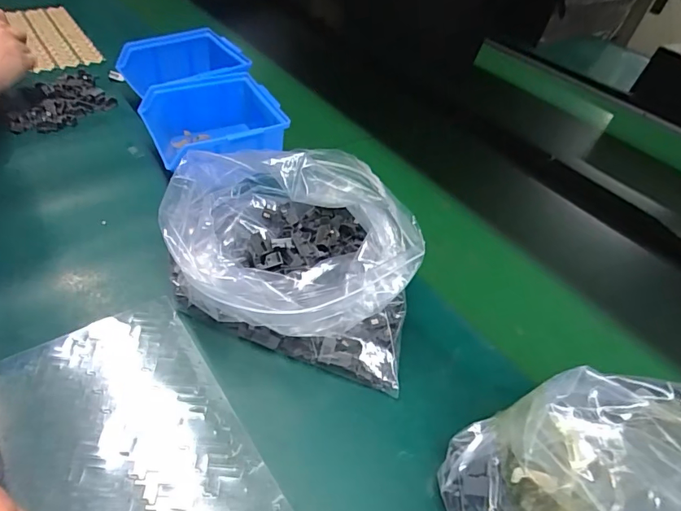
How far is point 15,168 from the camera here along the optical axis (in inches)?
17.87

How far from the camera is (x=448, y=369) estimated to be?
1.195ft

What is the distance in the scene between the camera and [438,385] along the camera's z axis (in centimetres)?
35.2

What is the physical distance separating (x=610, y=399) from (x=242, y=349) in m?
0.24

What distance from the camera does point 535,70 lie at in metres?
0.80

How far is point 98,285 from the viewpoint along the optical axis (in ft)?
1.23

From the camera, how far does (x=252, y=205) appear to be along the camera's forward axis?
399 millimetres

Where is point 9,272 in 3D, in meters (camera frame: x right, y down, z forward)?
(-0.280, 0.014, 0.363)

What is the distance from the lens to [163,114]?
0.51 meters

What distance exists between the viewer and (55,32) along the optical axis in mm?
686

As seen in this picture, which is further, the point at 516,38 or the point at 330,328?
the point at 516,38

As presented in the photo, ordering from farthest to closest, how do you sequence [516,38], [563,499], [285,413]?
1. [516,38]
2. [285,413]
3. [563,499]

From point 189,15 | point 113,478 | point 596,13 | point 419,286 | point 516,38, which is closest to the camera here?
point 113,478

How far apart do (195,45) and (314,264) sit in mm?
391

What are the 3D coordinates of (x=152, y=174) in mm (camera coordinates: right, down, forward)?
(-209, -90, 492)

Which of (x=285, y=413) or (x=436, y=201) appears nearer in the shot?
(x=285, y=413)

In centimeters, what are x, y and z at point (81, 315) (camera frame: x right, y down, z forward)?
(-20.5, 4.7, 34.5)

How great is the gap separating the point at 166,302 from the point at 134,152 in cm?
22.6

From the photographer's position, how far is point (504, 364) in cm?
37.8

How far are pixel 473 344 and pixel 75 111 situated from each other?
1.700 ft

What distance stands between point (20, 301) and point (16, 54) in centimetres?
30.9

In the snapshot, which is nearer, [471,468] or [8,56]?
[471,468]

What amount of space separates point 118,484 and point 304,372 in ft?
0.47
